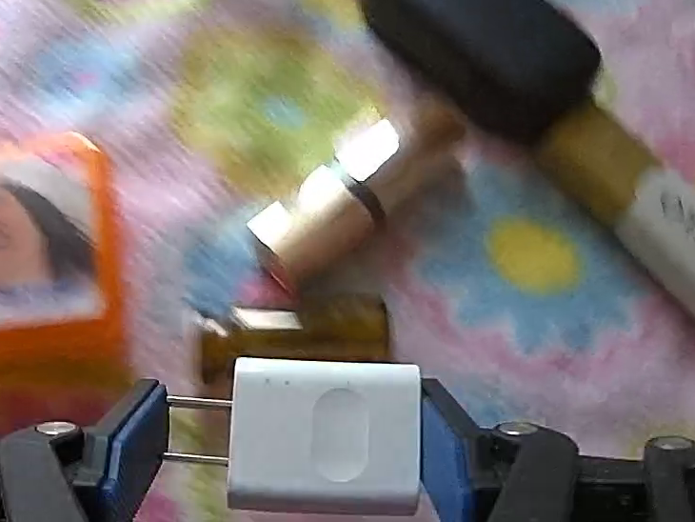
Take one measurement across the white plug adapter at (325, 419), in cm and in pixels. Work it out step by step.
Physical span ≈ 2.9 cm
Opposite edges: (322, 514), (328, 361)
Span in pixels = √((328 - 322)² + (514 - 361)²) = 153 px
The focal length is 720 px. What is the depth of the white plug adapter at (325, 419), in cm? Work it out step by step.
Distance from the camera = focal length × physical span / span in pixels = 720 × 2.9 / 153 = 13.6 cm
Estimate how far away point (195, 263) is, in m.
0.199
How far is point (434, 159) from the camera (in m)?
0.207
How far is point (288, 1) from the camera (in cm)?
23.8
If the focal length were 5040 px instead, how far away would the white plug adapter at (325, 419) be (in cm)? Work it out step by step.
Distance from the camera = focal length × physical span / span in pixels = 5040 × 2.9 / 153 = 95.5 cm
